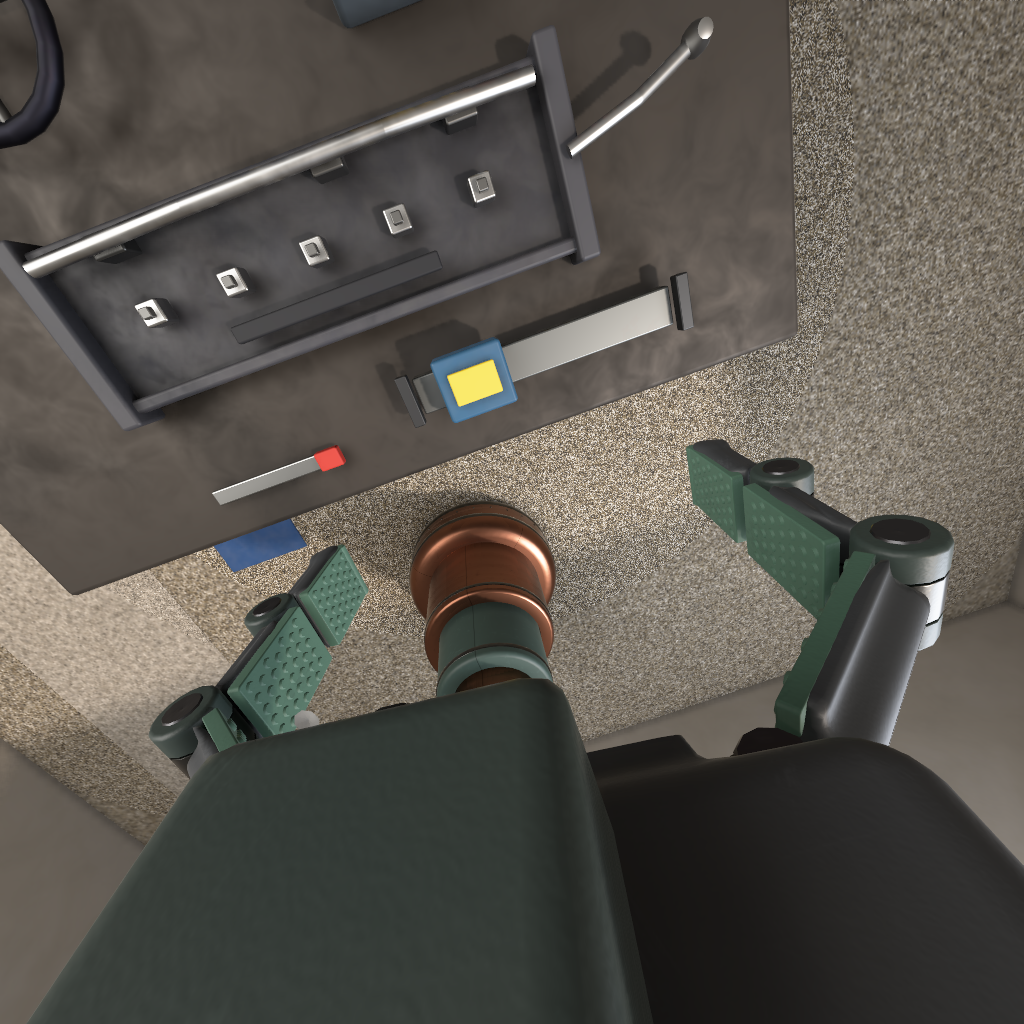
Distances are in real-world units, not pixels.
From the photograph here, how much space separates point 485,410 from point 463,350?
0.076 metres

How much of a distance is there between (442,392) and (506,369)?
8.5 centimetres

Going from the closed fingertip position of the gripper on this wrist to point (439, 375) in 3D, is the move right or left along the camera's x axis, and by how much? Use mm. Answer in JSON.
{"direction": "left", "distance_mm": 90}

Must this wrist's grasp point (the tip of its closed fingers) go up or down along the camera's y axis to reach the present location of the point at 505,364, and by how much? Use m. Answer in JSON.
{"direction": "up", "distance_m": 0.187}

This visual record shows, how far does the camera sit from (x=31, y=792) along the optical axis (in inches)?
70.23

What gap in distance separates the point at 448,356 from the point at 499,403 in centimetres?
8.4

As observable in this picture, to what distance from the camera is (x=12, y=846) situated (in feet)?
5.500

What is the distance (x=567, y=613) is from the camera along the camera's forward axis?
1823 millimetres

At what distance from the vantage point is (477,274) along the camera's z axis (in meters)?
0.519

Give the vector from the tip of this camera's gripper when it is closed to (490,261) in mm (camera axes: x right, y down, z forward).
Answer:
(-28, -312, 355)

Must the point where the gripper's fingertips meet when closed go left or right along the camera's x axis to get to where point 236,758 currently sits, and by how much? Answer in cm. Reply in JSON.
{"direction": "left", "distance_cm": 2.3}

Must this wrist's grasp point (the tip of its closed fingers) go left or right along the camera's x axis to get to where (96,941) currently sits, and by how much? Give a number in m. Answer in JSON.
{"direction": "left", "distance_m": 0.025}

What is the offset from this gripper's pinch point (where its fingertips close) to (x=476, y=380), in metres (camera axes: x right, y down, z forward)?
(-0.045, -0.166, 0.356)

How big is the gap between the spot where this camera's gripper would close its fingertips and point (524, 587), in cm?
107.6

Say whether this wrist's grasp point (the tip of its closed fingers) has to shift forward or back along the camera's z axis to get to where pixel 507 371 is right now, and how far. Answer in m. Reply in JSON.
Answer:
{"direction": "forward", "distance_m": 0.362}

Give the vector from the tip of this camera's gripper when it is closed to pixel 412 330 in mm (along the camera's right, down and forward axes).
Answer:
(-135, -248, 404)

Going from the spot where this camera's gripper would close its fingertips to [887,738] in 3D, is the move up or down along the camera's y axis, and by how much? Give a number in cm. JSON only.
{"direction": "down", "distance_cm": 3.0}

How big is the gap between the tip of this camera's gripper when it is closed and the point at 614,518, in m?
1.535

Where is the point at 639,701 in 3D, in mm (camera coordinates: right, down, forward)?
(624, 927, 2103)

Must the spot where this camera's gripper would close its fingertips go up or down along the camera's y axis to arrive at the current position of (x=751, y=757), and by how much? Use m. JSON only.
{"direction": "down", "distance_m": 0.021}
